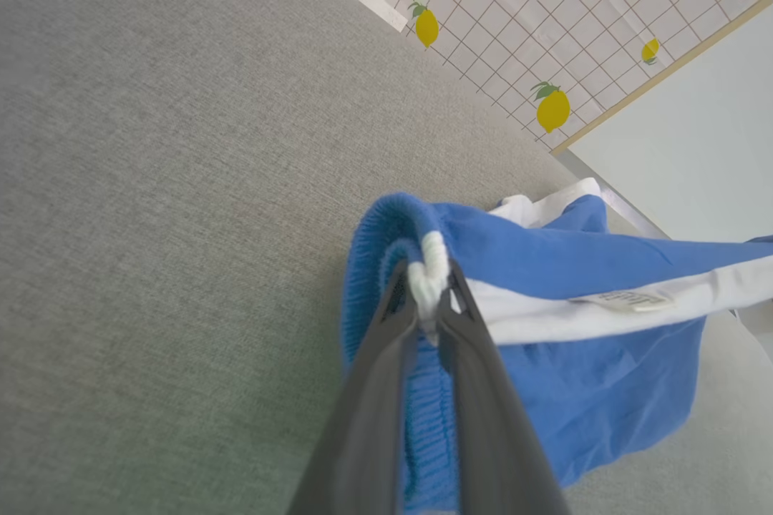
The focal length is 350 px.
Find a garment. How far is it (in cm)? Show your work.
Pixel: (636, 392)
Edge pixels: (582, 181), (603, 464)
Apparent size = √((603 − 582)² + (464 − 181)²) = 284 px
True size ≈ 18.4 cm
Depth = focal length × true size ÷ apparent size = 350 × 18.4 ÷ 284 = 22.7 cm
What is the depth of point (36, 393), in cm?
9.1
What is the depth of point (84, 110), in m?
0.125
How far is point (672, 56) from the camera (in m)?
0.649
